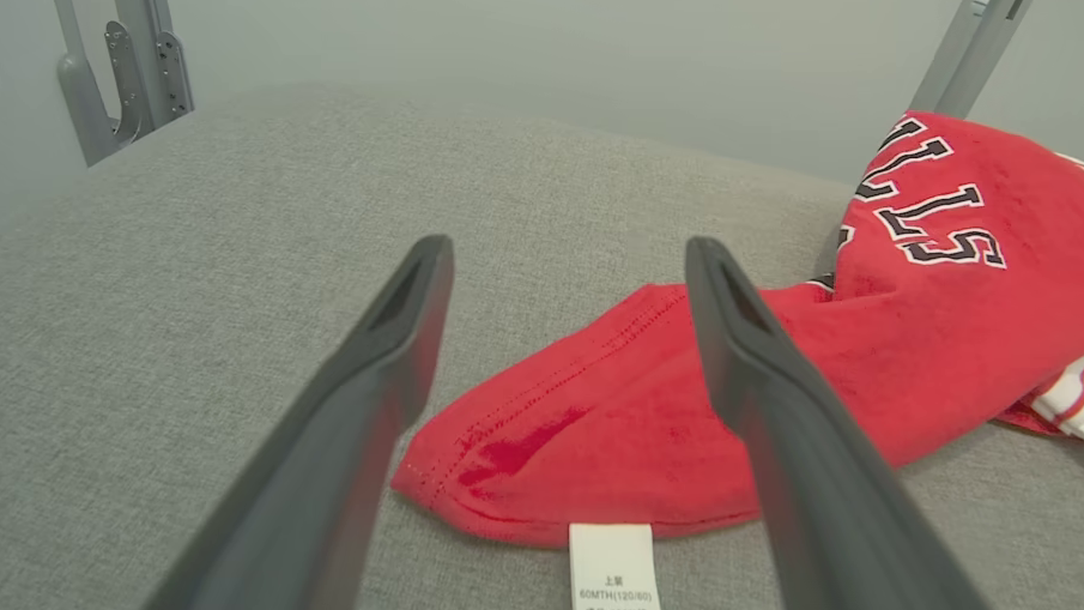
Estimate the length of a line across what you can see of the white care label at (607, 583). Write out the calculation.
Physical size ≈ 2.5 cm
Edges: (571, 586), (655, 581)
Size in the image = sqrt((655 - 571)^2 + (586 - 581)^2) = 84 px
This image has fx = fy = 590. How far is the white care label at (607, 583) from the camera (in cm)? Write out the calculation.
Distance from the camera = focal length * physical size / size in the image = 590 * 2.5 / 84 = 17.6 cm
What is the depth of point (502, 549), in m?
0.184
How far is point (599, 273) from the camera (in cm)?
29.3
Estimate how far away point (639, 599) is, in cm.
17.0
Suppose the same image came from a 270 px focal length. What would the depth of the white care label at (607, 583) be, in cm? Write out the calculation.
Distance from the camera = focal length * physical size / size in the image = 270 * 2.5 / 84 = 8.0 cm
